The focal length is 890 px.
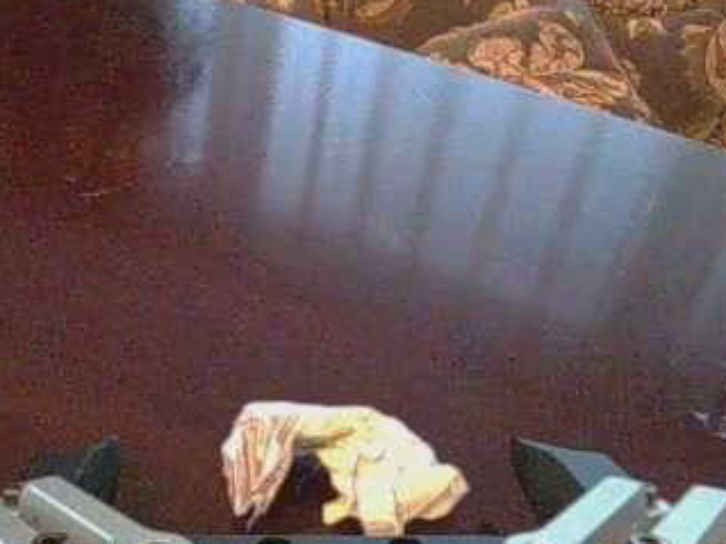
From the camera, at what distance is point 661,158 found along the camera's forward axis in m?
0.434

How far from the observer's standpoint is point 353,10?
4.872 ft

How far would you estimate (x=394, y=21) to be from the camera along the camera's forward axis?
1.460m

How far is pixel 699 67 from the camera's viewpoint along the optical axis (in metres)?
1.374

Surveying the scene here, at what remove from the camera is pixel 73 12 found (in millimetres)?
492

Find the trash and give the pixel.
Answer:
[342,460]

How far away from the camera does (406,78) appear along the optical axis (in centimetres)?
47.4

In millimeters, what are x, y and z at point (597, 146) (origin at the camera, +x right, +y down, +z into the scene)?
(111, -60, 435)

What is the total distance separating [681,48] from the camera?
1376 mm

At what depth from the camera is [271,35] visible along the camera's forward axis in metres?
0.508
